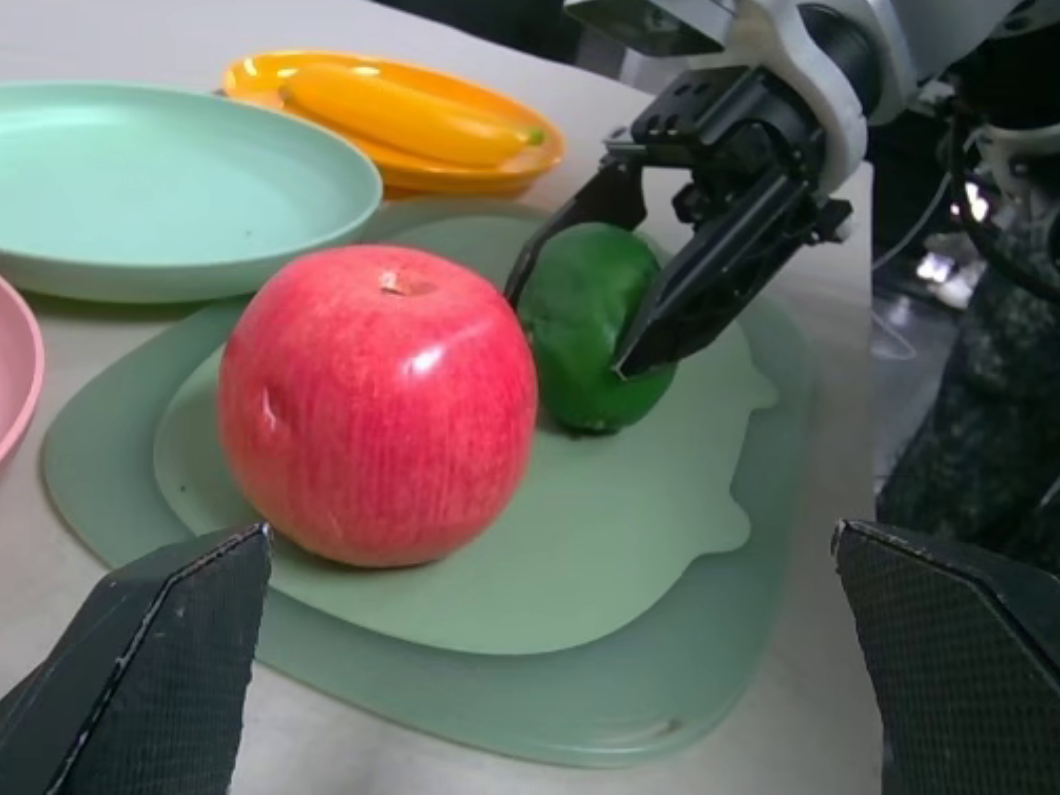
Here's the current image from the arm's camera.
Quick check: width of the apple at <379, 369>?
0.073 m
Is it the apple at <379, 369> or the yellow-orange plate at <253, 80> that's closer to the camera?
the apple
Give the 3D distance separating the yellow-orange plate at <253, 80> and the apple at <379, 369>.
0.373 m
